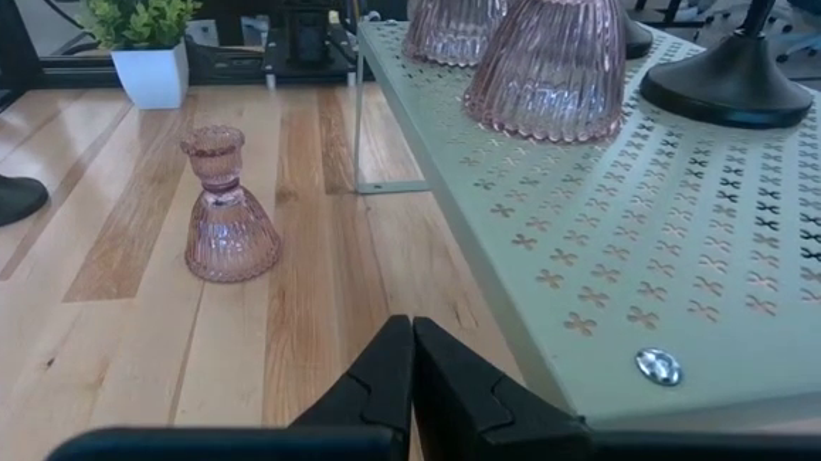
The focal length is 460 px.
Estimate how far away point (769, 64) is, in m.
0.20
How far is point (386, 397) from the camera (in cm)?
6.6
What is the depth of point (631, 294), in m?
0.12
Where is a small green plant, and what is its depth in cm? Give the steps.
Location: (132, 24)
Edges: (84, 24), (186, 24)
Apparent size = 186 - 84 = 102 px
True size ~ 10.3 cm
Distance = focal length * true size / apparent size = 460 * 10.3 / 102 = 46.5 cm
